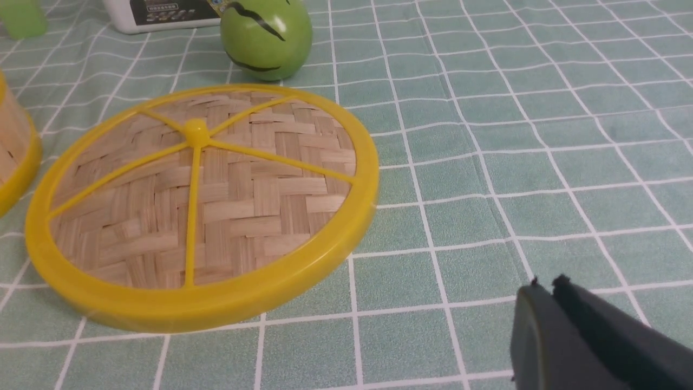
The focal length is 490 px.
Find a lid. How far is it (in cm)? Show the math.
Position in the image: (201, 206)
Edges: (26, 238), (378, 179)
Span in pixels = √((378 − 26)² + (238 − 179)²) = 357 px
True span ≈ 21.3 cm
Distance from the camera = focal length × true span / span in pixels = 490 × 21.3 / 357 = 29.2 cm
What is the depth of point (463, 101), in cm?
40.3
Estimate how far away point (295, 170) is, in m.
0.307
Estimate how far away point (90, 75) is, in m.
0.467
